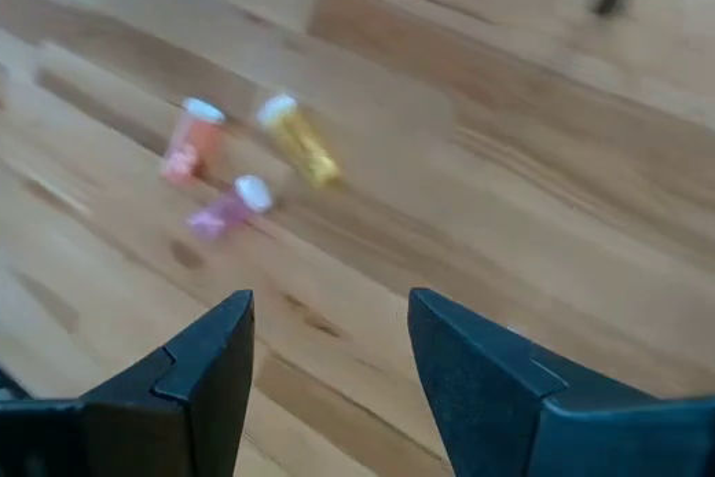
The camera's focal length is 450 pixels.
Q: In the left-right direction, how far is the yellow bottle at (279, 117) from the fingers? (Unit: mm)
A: left by 23
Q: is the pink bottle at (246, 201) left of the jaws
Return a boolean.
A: True
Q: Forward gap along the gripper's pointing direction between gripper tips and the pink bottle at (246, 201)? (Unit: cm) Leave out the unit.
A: 23.3
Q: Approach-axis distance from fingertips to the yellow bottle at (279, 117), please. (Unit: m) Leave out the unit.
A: 0.231
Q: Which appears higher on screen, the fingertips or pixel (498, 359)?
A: The fingertips
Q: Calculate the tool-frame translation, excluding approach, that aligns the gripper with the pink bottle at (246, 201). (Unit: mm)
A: left by 49, down by 45
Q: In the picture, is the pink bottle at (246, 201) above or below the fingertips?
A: Above
